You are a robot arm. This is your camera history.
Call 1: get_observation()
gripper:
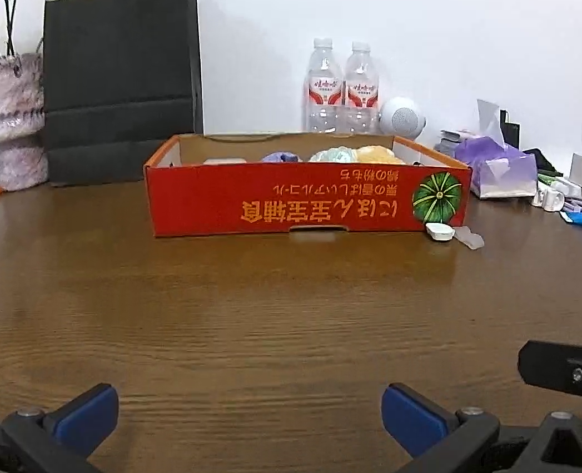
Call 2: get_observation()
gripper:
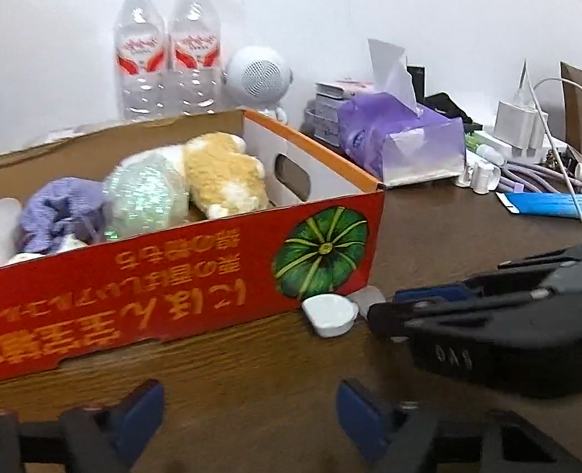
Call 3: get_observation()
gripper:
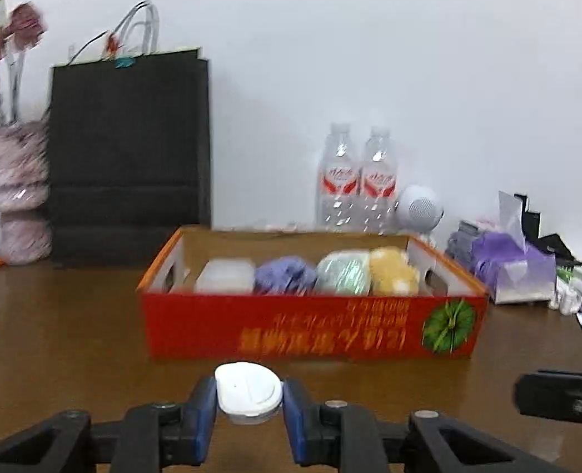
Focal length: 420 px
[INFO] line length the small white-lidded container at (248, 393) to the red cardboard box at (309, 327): 0.223m.
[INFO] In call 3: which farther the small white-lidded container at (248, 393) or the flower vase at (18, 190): The flower vase.
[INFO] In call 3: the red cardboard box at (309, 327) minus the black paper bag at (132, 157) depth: -0.213m.
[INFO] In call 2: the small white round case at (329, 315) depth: 0.224m.
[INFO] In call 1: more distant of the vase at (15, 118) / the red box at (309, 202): The vase.
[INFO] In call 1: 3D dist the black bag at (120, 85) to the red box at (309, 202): 0.387m.
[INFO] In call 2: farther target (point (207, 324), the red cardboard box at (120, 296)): Point (207, 324).
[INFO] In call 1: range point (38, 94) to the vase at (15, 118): 0.057m.
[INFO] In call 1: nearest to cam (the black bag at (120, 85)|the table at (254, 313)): The table.
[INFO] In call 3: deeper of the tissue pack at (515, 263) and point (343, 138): Point (343, 138).
